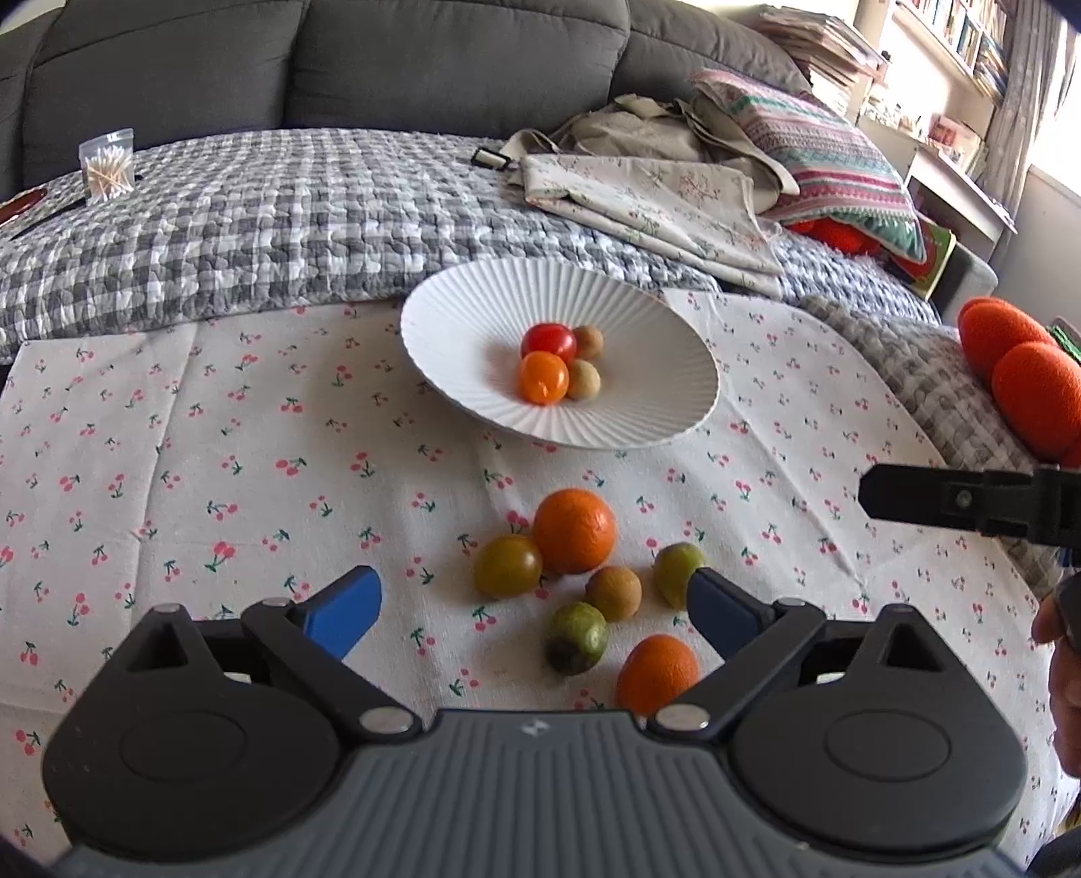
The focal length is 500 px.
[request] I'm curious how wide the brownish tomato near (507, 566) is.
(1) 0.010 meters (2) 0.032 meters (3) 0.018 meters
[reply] (2)
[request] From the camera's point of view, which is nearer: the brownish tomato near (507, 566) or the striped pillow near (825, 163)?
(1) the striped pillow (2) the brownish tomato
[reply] (2)
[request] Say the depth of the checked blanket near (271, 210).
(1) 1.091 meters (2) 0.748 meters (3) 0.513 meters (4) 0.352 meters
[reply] (4)
